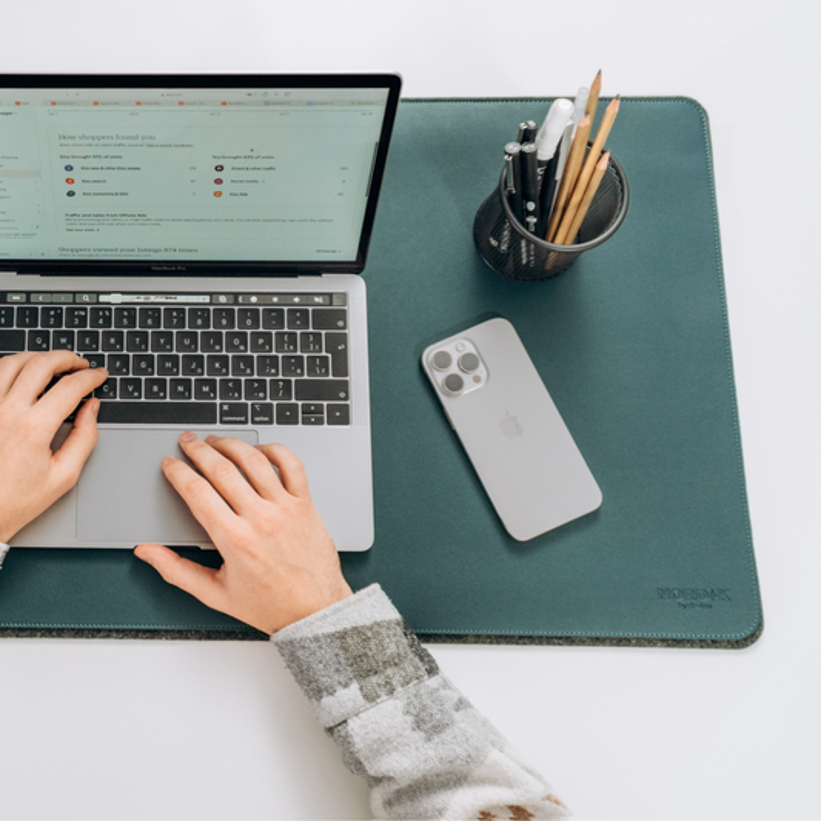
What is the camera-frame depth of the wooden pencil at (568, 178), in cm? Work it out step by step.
Edge pixels: (587, 116), (551, 241)
Real size across the view ≈ 11.0 cm
Size in pixels = sqrt((587 - 551)^2 + (241 - 116)^2) = 130 px
Focal length ≈ 650 px
Depth = focal length * real size / size in pixels = 650 * 11.0 / 130 = 55.0 cm
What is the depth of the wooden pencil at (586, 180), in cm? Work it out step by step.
Edge pixels: (617, 96), (558, 244)
Real size across the view ≈ 13.4 cm
Size in pixels = sqrt((617 - 558)^2 + (244 - 96)^2) = 159 px
Depth = focal length * real size / size in pixels = 650 * 13.4 / 159 = 54.8 cm
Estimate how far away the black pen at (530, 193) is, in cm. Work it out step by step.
Edge pixels: (527, 143), (532, 233)
Real size across the view ≈ 7.7 cm
Size in pixels = sqrt((532 - 527)^2 + (233 - 143)^2) = 90 px
Depth = focal length * real size / size in pixels = 650 * 7.7 / 90 = 55.6 cm
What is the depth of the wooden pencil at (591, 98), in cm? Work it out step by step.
Edge pixels: (601, 69), (589, 119)
Real size across the view ≈ 4.0 cm
Size in pixels = sqrt((601 - 589)^2 + (119 - 69)^2) = 51 px
Depth = focal length * real size / size in pixels = 650 * 4.0 / 51 = 51.0 cm
